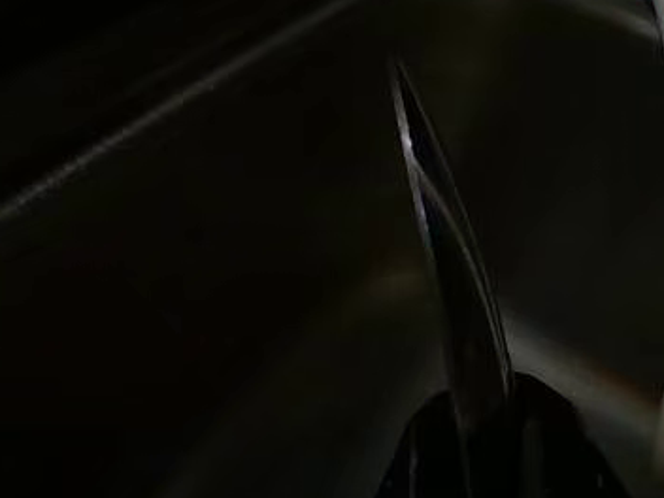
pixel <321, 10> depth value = 9.6 inches
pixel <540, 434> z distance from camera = 3.3 inches
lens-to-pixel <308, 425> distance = 13.5 inches
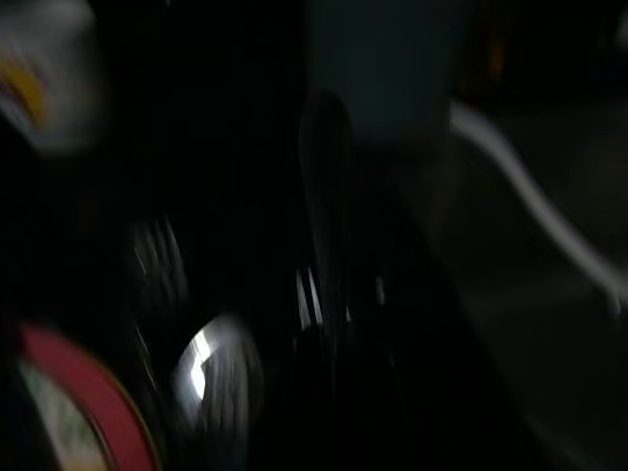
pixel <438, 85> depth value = 13.1 inches
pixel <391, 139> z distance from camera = 13.9 inches
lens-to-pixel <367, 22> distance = 11.3 inches
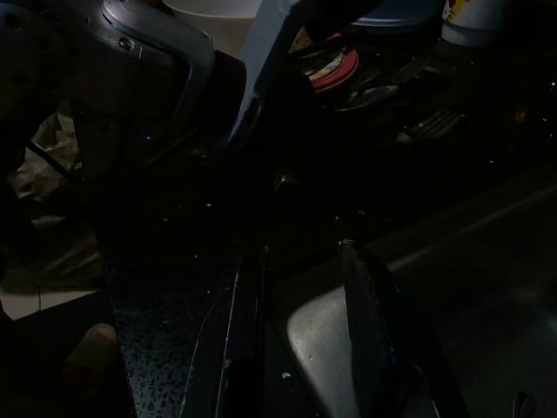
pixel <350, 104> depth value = 12.5 inches
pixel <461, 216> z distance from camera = 10.2 inches
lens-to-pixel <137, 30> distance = 6.4 inches
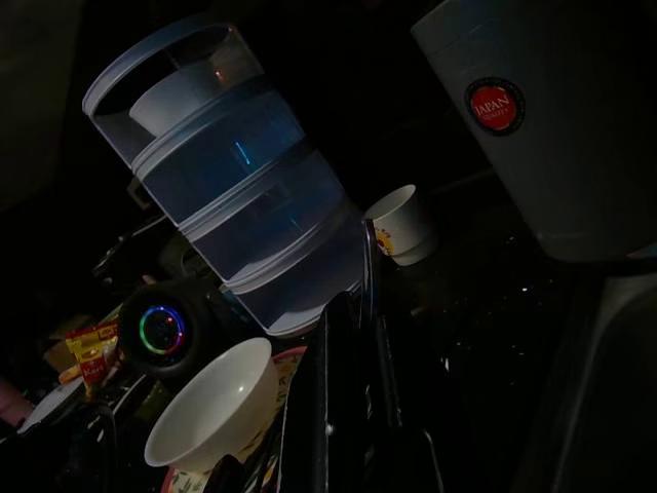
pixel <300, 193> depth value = 21.6 inches
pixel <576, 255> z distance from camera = 13.7 inches
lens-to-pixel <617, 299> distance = 12.9 inches
